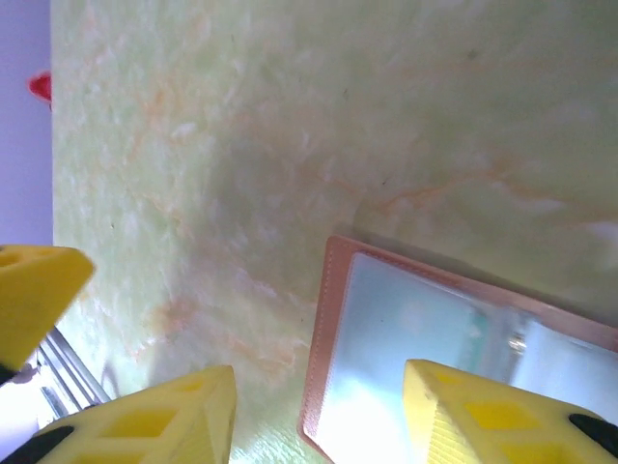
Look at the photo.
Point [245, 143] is 0.0 centimetres above the table.
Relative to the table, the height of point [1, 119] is 3.5 centimetres.
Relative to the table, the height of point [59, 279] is 8.6 centimetres.
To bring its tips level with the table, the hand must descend 6.6 centimetres.
